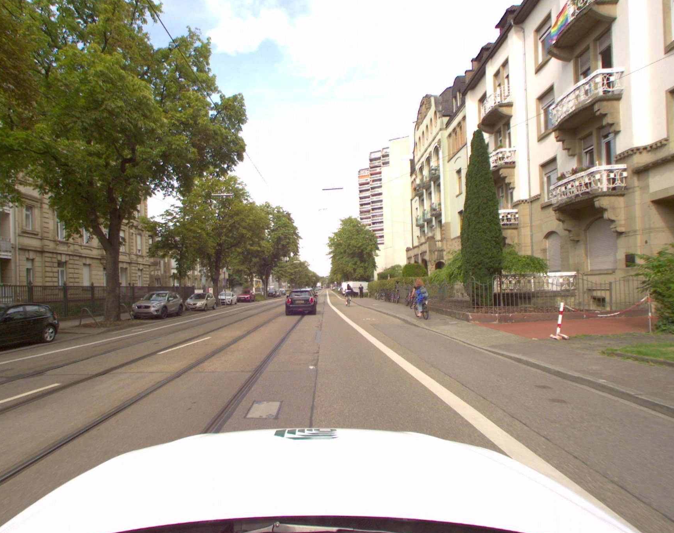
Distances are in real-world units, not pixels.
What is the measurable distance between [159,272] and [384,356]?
52.5 metres

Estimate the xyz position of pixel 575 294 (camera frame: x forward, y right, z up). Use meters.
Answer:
(17.58, 10.21, -1.23)

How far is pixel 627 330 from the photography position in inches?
409

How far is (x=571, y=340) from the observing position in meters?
9.44

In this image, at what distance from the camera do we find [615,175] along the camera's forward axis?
1491 centimetres

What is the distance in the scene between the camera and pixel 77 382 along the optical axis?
5983 mm

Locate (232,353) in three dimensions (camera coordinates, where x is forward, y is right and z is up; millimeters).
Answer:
(8674, -2500, -2033)

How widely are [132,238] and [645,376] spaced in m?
42.4

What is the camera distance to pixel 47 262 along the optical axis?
2608cm

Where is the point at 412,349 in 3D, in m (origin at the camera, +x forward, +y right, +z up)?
(9.14, 1.74, -1.96)

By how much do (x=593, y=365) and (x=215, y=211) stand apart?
3075cm

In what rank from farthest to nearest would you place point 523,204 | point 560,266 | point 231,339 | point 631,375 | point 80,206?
1. point 523,204
2. point 560,266
3. point 80,206
4. point 231,339
5. point 631,375

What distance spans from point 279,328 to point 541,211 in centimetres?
1559

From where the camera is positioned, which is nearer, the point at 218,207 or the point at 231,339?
the point at 231,339

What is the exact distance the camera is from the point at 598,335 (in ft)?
32.4

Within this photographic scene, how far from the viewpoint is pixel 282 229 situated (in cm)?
6066

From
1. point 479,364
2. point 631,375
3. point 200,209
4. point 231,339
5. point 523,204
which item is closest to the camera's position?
point 631,375

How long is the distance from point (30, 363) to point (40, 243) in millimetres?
23390

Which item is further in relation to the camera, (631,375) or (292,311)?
(292,311)

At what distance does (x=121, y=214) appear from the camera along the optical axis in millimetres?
17783

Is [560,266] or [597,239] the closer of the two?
[597,239]

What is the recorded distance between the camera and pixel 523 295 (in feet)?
60.3

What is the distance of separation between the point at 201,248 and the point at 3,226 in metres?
14.3
